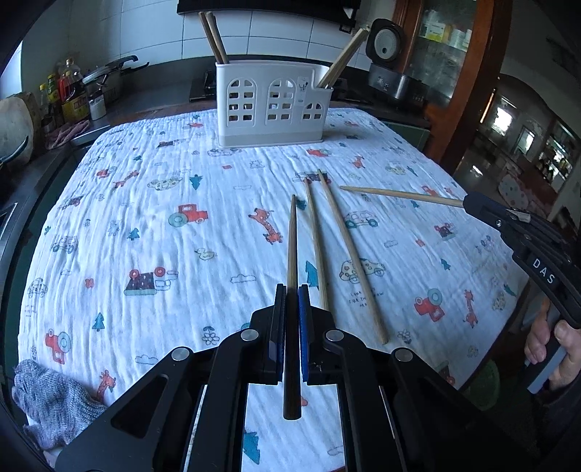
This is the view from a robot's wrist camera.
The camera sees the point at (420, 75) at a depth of 0.909 m.
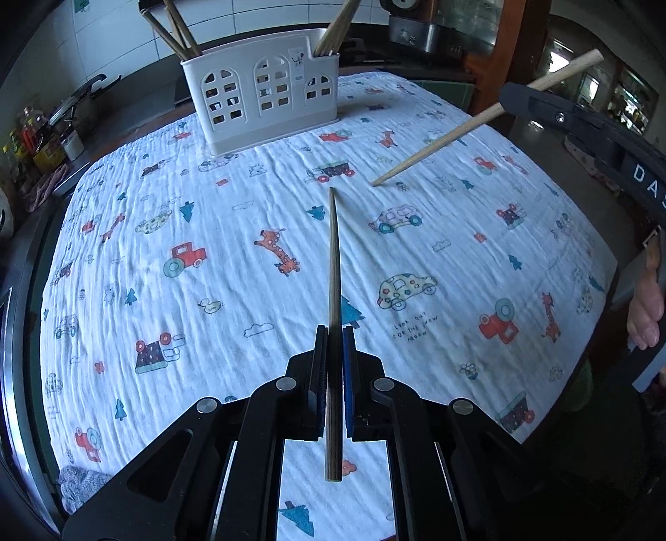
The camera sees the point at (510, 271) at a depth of 0.202 m.
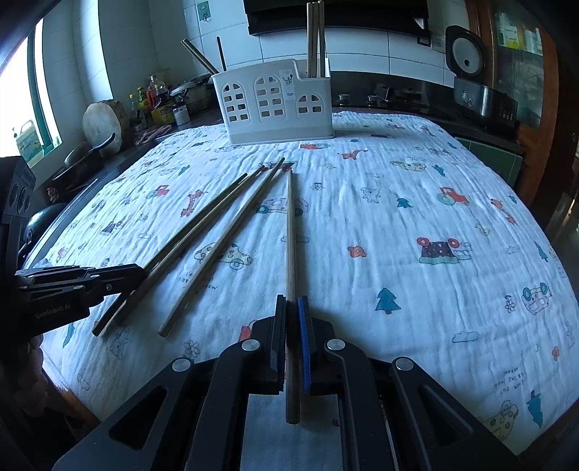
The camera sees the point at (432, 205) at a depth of 0.183 m.
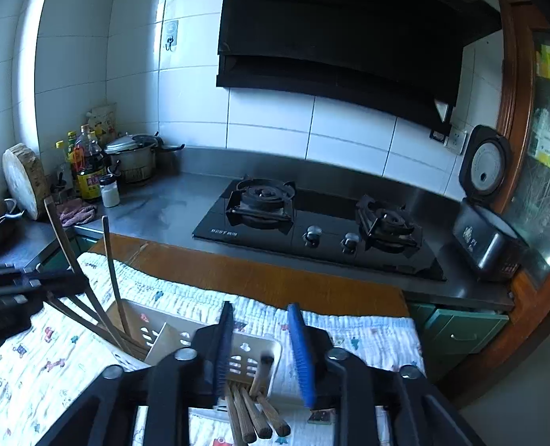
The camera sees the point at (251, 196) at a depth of 0.757 m.
